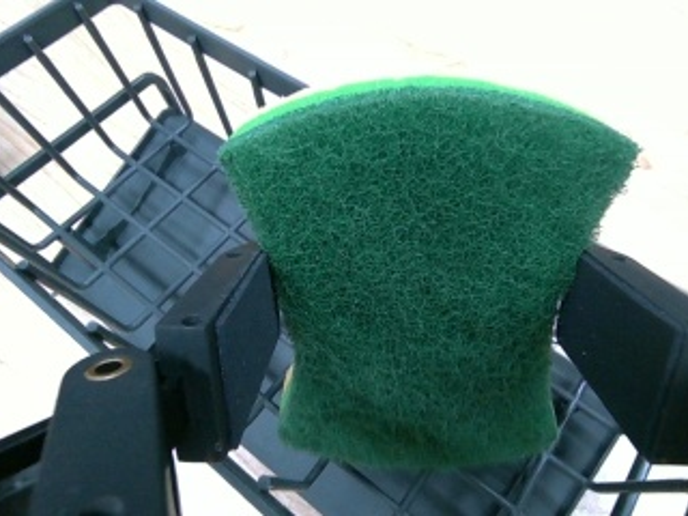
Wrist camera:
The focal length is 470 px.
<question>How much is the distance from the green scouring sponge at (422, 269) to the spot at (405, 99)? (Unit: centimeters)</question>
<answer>2.9 cm</answer>
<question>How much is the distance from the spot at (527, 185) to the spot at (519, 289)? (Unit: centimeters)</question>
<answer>1.9 cm</answer>
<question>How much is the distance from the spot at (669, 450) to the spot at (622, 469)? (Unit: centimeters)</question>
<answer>13.6 cm</answer>
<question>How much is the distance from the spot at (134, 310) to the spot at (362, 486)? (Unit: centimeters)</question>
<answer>11.4 cm</answer>
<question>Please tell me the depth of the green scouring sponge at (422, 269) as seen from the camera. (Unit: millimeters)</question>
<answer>82 mm</answer>
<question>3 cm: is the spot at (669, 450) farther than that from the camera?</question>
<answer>Yes</answer>
